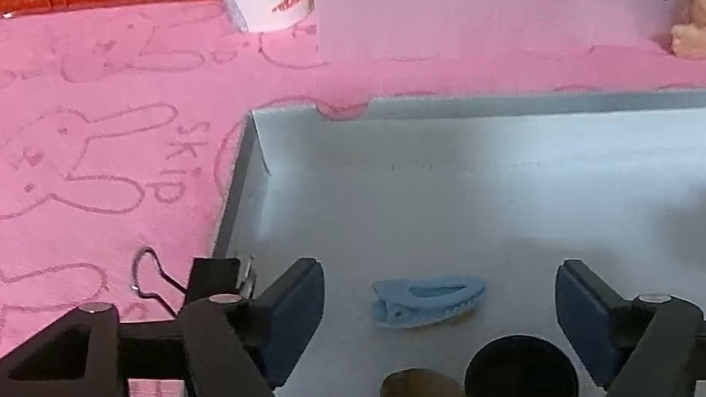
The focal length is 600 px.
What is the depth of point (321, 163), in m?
0.237
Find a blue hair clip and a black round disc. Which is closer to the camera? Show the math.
Blue hair clip: pixel (428, 301), depth ≈ 18.8 cm
Black round disc: pixel (522, 382), depth ≈ 16.3 cm
Comparison: 16.3 < 18.8
Closer to the camera: black round disc
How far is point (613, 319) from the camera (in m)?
0.105
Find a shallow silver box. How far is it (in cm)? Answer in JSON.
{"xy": [607, 111], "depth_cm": 24.1}
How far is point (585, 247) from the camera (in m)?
0.213
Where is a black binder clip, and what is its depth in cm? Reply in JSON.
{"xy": [159, 284], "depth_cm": 19.9}
